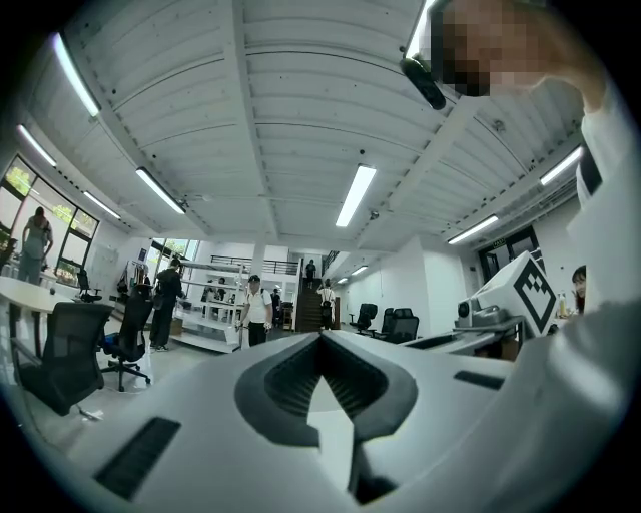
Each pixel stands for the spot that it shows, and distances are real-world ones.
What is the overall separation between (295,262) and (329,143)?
4.358m

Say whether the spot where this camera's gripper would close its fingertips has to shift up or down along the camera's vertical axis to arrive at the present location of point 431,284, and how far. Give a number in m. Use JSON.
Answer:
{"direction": "down", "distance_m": 0.548}

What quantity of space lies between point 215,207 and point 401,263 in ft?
15.327

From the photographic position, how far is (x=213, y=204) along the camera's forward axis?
8.409 feet

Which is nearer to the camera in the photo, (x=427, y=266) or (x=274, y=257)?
(x=427, y=266)

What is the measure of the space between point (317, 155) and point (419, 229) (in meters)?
2.867

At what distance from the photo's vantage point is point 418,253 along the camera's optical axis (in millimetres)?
3256

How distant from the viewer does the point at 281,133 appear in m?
1.391

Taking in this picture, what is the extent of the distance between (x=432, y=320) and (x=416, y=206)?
2386 mm

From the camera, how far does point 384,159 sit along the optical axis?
165.6cm

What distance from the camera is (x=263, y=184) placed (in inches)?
77.84

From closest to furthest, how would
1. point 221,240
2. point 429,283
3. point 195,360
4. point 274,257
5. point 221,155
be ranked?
1. point 221,155
2. point 195,360
3. point 429,283
4. point 221,240
5. point 274,257

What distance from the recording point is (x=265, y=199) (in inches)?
87.30

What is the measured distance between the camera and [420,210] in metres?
2.542

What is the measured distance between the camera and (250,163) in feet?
5.140

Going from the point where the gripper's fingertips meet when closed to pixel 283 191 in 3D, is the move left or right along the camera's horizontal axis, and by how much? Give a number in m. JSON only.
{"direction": "left", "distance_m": 0.605}

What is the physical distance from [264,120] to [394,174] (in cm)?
176.6

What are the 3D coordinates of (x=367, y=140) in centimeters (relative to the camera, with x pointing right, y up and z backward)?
(53.0, 133.0, -143.7)

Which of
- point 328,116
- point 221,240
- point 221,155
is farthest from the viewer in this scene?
point 221,240

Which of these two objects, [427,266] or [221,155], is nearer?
[221,155]

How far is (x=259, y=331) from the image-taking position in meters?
2.280

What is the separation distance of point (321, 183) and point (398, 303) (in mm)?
3613

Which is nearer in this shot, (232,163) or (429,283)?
(232,163)

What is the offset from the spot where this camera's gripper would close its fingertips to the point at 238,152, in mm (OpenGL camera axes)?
(-1051, 1390, -1460)

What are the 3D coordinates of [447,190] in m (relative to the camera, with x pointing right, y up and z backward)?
(2.077, 1.091, -1.939)

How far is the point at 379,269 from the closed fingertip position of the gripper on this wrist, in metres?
5.232

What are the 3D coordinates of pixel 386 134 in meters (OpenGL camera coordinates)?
(0.726, 1.360, -1.330)
